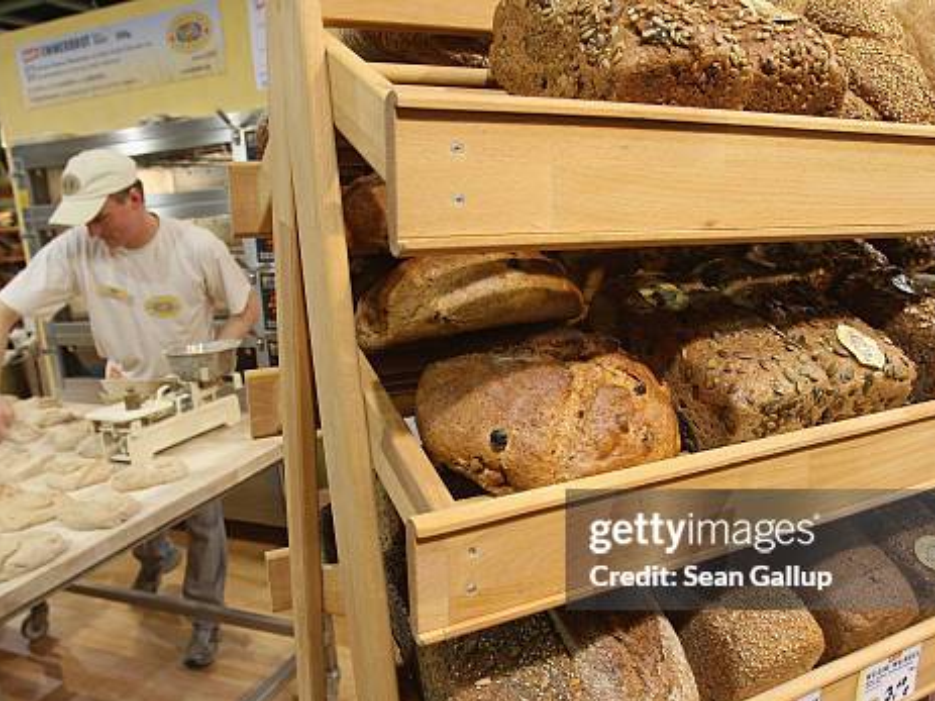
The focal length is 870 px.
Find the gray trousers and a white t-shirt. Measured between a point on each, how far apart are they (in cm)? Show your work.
Gray trousers: pixel (198, 554), depth ≈ 249.4 cm
White t-shirt: pixel (136, 291), depth ≈ 258.4 cm
Offset in the image plane ≈ 79.1 cm
Depth offset = 258.4 - 249.4 = 9.0 cm
Distance = √(offset in the image plane² + depth offset²) = √(79.1² + 9.0²) = 79.6 cm
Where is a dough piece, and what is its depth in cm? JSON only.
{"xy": [17, 556], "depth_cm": 150.5}
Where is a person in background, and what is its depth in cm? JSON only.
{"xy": [128, 328], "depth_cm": 263.7}
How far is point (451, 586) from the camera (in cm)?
84.4
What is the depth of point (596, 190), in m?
0.806
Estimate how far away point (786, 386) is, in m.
0.997
